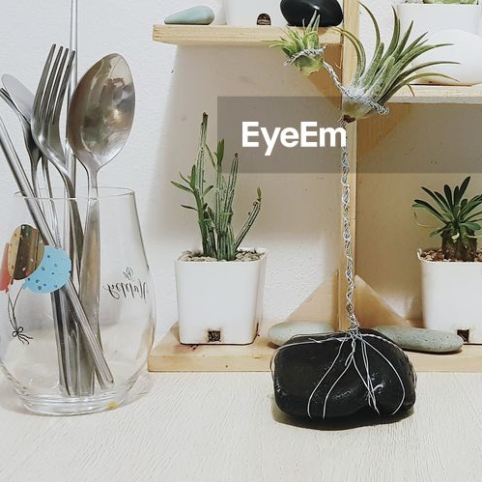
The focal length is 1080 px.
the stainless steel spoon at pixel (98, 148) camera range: 24.8 in.
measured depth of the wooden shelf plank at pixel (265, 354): 26.4 in.
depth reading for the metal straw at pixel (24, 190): 24.3 in.
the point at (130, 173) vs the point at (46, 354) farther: The point at (130, 173).
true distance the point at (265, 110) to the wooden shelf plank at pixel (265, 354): 6.8 in.
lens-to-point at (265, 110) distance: 29.6 in.
